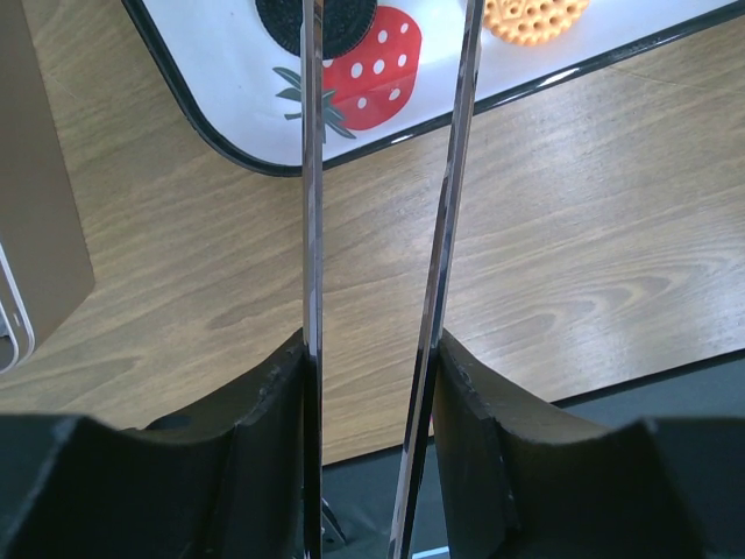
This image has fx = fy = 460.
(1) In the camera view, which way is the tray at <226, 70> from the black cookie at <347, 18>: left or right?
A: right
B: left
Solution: B
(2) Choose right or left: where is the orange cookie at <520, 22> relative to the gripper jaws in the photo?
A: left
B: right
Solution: B
